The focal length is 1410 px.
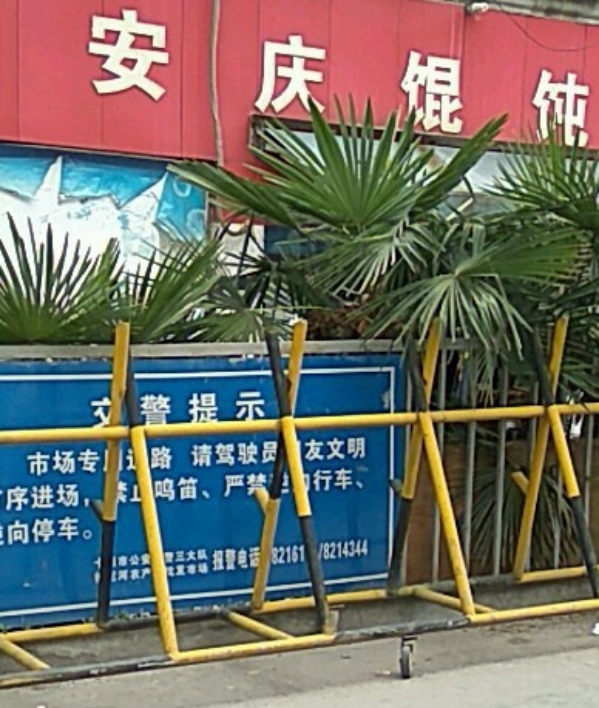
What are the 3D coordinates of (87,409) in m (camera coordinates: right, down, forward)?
(-0.93, 0.25, 6.21)

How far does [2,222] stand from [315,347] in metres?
3.69

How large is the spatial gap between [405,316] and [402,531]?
111 centimetres

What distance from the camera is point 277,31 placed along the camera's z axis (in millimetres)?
10721

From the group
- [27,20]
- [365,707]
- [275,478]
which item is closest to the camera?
[365,707]

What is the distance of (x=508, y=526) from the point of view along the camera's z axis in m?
7.43

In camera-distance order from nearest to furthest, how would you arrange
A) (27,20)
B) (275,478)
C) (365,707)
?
(365,707) < (275,478) < (27,20)

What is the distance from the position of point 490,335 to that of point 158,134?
14.1 ft

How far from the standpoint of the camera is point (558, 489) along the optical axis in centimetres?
738

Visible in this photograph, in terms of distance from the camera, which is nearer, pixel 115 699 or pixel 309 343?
pixel 115 699

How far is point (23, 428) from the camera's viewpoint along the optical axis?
606 centimetres

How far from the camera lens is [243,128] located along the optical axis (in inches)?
419

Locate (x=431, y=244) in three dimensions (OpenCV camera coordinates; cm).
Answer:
(65, -53, 691)

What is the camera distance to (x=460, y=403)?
727cm

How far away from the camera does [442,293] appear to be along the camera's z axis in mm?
6623

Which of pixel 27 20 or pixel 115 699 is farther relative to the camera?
pixel 27 20

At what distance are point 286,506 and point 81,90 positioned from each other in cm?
428

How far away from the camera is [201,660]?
5970 mm

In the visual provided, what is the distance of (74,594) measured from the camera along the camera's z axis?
628 centimetres

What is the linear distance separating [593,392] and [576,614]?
116cm

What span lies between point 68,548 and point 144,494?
52 cm

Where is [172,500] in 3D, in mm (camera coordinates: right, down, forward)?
(-589, 681, 6540)

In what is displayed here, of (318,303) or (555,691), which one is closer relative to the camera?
(555,691)
